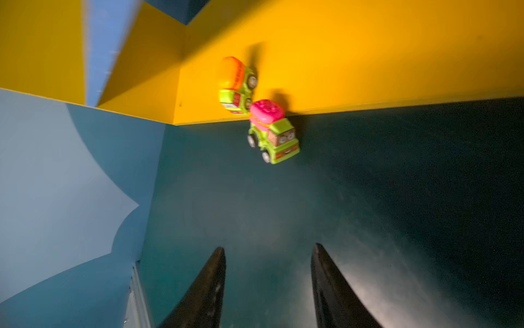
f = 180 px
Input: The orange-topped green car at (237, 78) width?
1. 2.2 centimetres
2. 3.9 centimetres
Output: 2
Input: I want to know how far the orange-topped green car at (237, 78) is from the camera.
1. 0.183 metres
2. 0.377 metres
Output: 1
